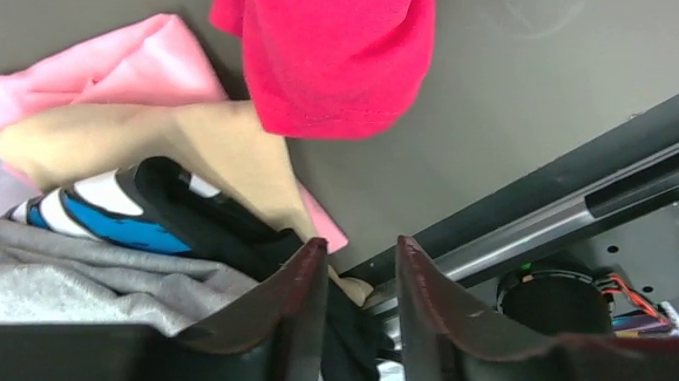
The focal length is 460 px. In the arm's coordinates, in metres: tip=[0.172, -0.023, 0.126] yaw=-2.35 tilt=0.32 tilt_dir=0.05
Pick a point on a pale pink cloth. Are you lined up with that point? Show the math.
Pale pink cloth: at (148, 62)
Where the gripper would land: (415, 93)
Offset right in the image: about -0.131 m
Offset up in the image: about 0.018 m
Image right, in the arm's axes = (cos(yaw), sin(yaw)) = (cos(-2.35), sin(-2.35)) = (-0.703, -0.711)
Image up, in the arm's axes = (-sin(yaw), cos(yaw)) = (0.711, -0.703)
Move = offset right * image right + offset up * image up = -0.131 * (-0.703, -0.711) + 0.018 * (0.711, -0.703) = (0.105, 0.080) m
Target = tip + move = (0.172, -0.023) + (0.105, 0.080) = (0.277, 0.057) m
Length of the move = sqrt(0.105^2 + 0.080^2) = 0.132 m
Lined up (within 0.02 m)? 0.132 >= 0.02, so no
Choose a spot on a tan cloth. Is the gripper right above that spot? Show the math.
Tan cloth: at (60, 147)
Where the gripper would land: (415, 93)
Offset right in the image: about -0.183 m
Offset up in the image: about -0.024 m
Image right, in the arm's axes = (cos(yaw), sin(yaw)) = (cos(-2.35), sin(-2.35)) = (-0.703, -0.711)
Image up, in the arm's axes = (-sin(yaw), cos(yaw)) = (0.711, -0.703)
Move = offset right * image right + offset up * image up = -0.183 * (-0.703, -0.711) + (-0.024) * (0.711, -0.703) = (0.112, 0.147) m
Target = tip + move = (0.172, -0.023) + (0.112, 0.147) = (0.284, 0.124) m
Length of the move = sqrt(0.112^2 + 0.147^2) = 0.185 m
Lined up (within 0.02 m)? 0.185 >= 0.02, so no
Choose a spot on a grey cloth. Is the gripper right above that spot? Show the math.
Grey cloth: at (39, 276)
Where the gripper would land: (415, 93)
Offset right in the image: about -0.172 m
Offset up in the image: about -0.068 m
Image right, in the arm's axes = (cos(yaw), sin(yaw)) = (cos(-2.35), sin(-2.35)) = (-0.703, -0.711)
Image up, in the arm's axes = (-sin(yaw), cos(yaw)) = (0.711, -0.703)
Move = offset right * image right + offset up * image up = -0.172 * (-0.703, -0.711) + (-0.068) * (0.711, -0.703) = (0.073, 0.170) m
Target = tip + move = (0.172, -0.023) + (0.073, 0.170) = (0.245, 0.147) m
Length of the move = sqrt(0.073^2 + 0.170^2) = 0.185 m
Lined up (within 0.02 m)? 0.185 >= 0.02, so no
